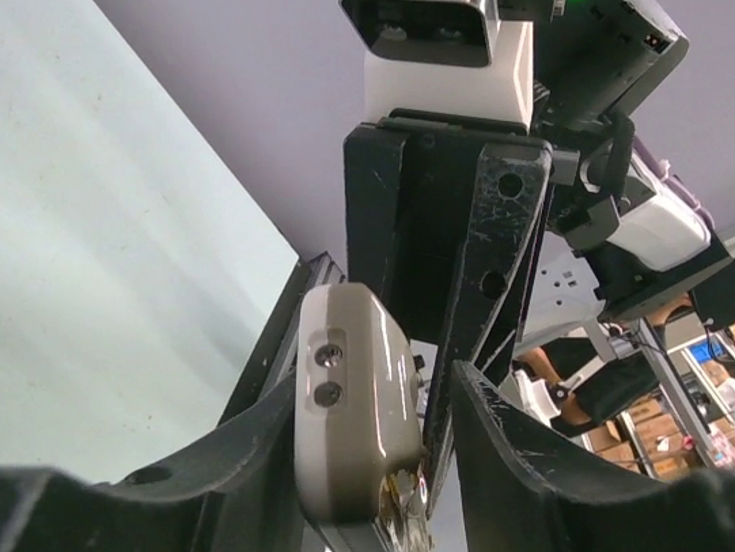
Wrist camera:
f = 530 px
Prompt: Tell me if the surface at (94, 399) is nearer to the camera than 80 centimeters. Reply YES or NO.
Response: YES

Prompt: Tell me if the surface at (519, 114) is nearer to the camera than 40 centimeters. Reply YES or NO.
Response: YES

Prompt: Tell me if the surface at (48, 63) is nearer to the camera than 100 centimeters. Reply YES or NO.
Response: YES

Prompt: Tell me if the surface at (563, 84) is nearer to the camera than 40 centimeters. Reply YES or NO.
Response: YES

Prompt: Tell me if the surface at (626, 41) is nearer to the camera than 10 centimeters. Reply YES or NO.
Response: NO

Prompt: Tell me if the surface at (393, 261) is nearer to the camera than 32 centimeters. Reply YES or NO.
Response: YES

